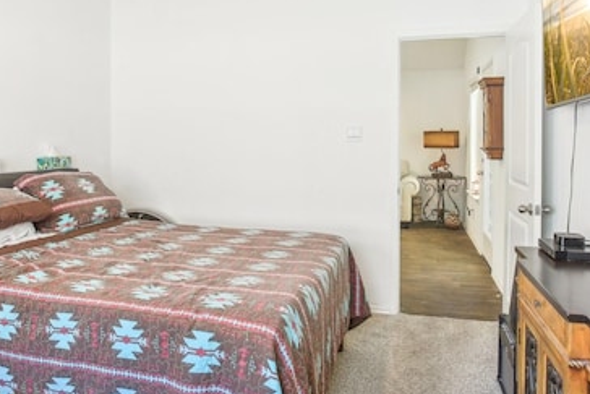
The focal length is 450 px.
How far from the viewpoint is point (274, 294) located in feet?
5.91

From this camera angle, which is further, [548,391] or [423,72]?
[423,72]

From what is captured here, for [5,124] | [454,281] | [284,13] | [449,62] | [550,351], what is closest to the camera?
[550,351]

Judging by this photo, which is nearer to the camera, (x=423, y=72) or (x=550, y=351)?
(x=550, y=351)

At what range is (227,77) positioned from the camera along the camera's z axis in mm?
3728

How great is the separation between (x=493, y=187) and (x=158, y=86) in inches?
135

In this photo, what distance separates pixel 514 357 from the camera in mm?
2185

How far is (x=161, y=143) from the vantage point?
3.96 metres

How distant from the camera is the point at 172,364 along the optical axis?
1587mm

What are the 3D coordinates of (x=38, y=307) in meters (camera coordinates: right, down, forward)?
(-0.99, 0.42, 1.74)

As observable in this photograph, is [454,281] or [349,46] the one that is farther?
[454,281]

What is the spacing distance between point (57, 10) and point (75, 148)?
3.61 ft

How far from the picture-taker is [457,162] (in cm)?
751

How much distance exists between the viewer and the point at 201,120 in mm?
3830

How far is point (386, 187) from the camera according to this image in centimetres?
351

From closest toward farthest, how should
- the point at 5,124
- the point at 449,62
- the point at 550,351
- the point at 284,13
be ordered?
the point at 550,351 < the point at 5,124 < the point at 284,13 < the point at 449,62

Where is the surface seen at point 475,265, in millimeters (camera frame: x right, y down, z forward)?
(1898, 692, 4958)

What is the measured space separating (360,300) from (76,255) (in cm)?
172

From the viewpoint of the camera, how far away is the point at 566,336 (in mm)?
1298

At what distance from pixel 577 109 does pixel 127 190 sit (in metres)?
3.48

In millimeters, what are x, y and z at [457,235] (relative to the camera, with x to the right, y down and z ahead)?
(2261, 510, 6500)

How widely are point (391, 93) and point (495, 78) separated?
4.92 feet

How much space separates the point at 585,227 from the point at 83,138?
3548mm
